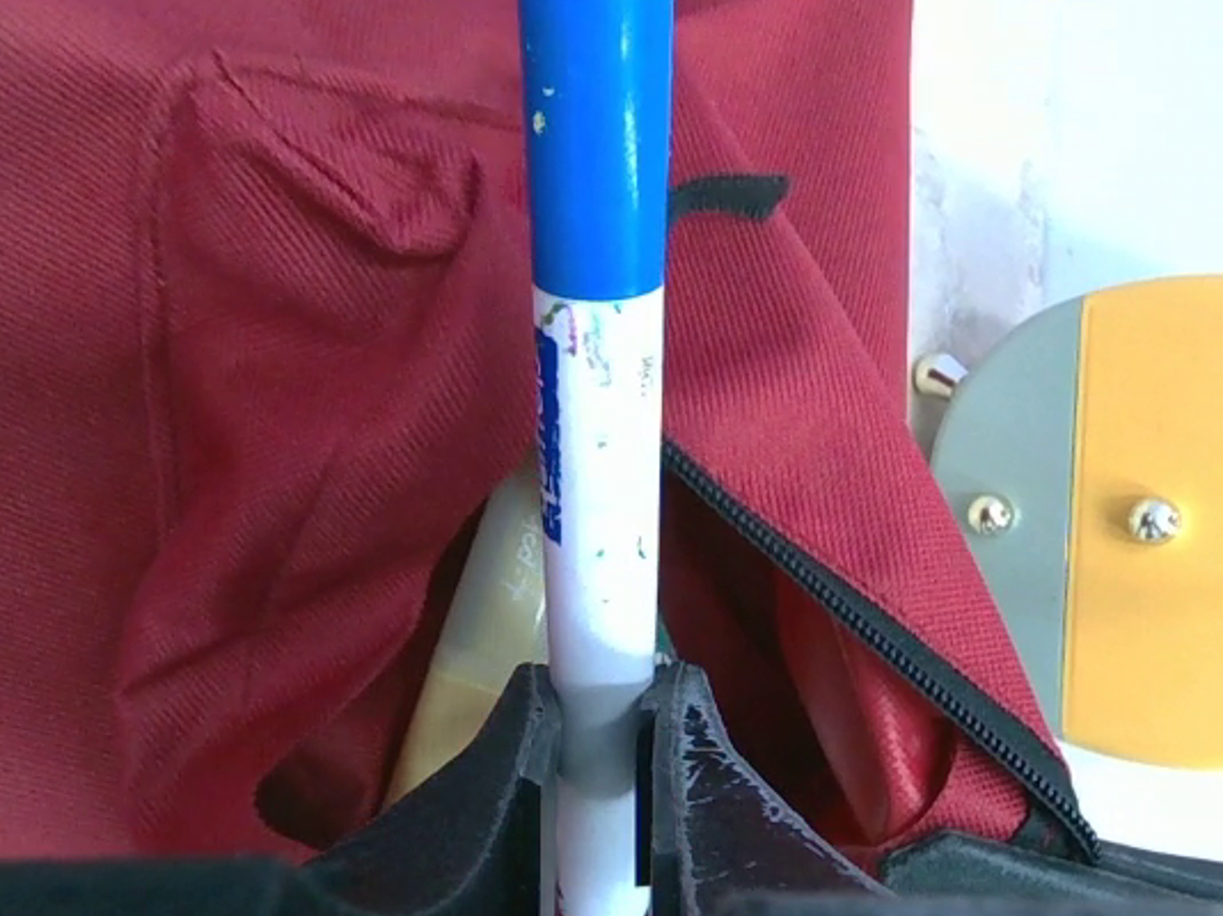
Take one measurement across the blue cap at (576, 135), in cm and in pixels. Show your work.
Real span ≈ 1.4 cm
Edge pixels: (525, 135), (669, 135)
Span in the image = 669 − 525 = 144 px
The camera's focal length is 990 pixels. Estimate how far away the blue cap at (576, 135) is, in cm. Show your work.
Distance from the camera = focal length × real span / span in the image = 990 × 1.4 / 144 = 9.6 cm
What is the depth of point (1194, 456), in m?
0.442
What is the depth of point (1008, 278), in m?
0.654
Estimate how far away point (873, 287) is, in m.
0.210
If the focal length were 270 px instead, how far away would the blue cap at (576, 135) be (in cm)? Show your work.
Distance from the camera = focal length × real span / span in the image = 270 × 1.4 / 144 = 2.6 cm
